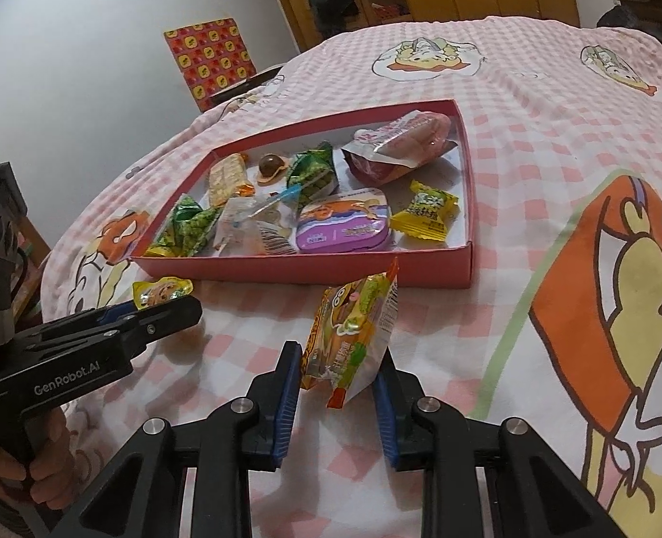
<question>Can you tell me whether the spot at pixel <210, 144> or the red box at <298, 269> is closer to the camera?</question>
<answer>red box at <298, 269></answer>
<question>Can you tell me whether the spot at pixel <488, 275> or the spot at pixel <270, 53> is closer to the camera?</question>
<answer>spot at pixel <488, 275></answer>
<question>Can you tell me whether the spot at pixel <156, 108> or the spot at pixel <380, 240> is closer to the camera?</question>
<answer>spot at pixel <380, 240></answer>
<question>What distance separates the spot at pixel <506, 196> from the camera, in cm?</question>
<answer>16.5</answer>
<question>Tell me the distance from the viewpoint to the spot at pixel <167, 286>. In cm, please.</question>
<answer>17.8</answer>
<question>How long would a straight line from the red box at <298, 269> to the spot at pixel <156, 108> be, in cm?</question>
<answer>202.7</answer>
